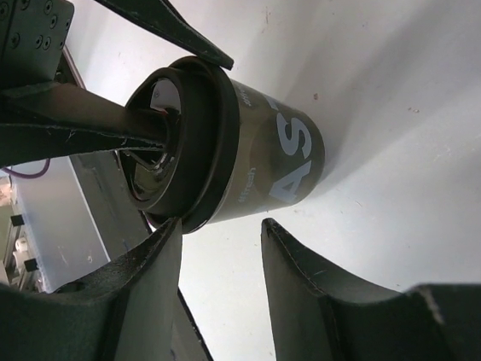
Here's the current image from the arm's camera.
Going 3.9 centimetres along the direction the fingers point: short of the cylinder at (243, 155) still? no
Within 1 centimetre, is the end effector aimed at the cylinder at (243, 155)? no
